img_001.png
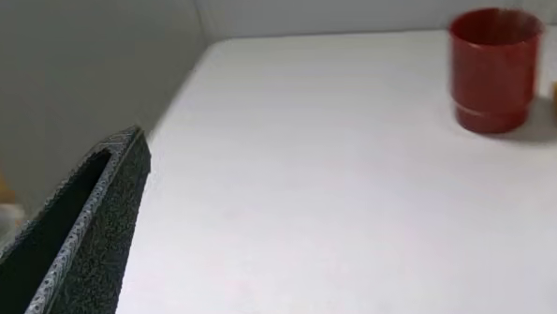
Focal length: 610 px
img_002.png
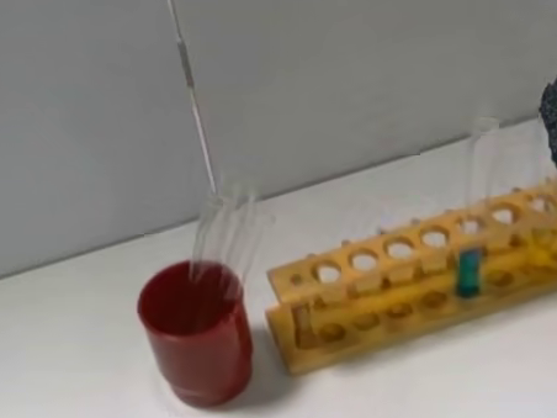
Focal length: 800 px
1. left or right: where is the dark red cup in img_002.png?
left
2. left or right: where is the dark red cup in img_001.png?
right
